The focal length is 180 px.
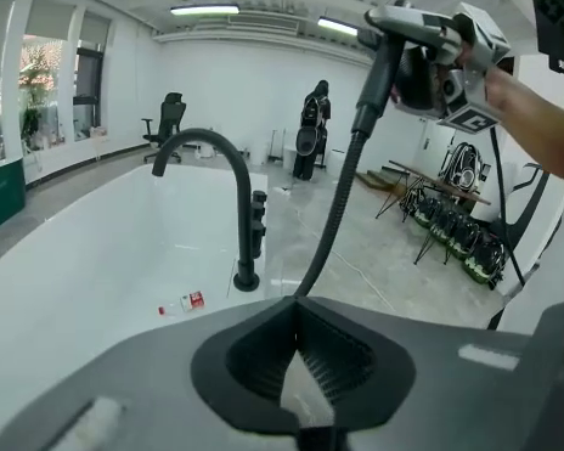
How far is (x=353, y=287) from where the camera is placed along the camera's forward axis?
116.3 cm

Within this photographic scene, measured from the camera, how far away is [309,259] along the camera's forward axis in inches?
53.24

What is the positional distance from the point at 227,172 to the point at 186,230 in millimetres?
420

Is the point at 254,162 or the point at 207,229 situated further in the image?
the point at 254,162

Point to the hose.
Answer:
(332, 229)

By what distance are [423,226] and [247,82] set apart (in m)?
4.187

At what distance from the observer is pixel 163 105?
2116 mm

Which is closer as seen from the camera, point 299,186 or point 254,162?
point 299,186

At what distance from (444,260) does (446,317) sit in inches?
33.97

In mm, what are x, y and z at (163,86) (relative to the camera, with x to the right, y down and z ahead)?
(-2707, -3018, 3035)

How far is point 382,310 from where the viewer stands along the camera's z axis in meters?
1.016

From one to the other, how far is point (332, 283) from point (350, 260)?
329 mm

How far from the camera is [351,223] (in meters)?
1.979

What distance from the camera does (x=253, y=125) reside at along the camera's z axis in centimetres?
362.5

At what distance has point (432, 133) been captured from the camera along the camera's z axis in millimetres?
3464

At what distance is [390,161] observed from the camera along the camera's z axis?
71.97 inches

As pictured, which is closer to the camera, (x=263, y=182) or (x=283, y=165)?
(x=263, y=182)

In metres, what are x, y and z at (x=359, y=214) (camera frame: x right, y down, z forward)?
(0.980, -0.129, 2.210)
